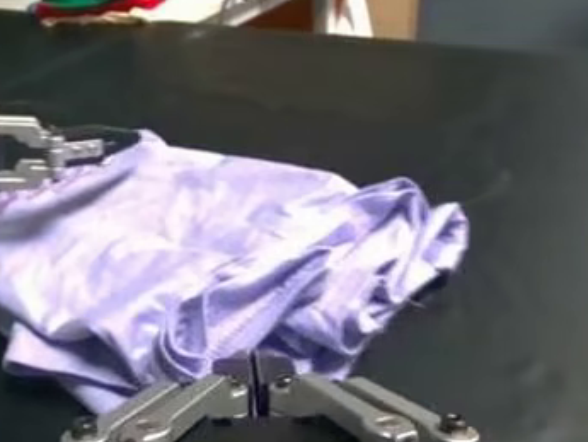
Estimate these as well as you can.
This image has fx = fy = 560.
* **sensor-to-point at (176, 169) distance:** 37.5 centimeters
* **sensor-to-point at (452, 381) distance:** 26.9 centimeters
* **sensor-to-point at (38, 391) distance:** 27.4 centimeters
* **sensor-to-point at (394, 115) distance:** 50.4 centimeters
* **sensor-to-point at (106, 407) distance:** 25.5 centimeters
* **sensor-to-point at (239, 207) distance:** 33.6 centimeters
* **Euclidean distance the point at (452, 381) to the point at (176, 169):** 21.6 centimeters
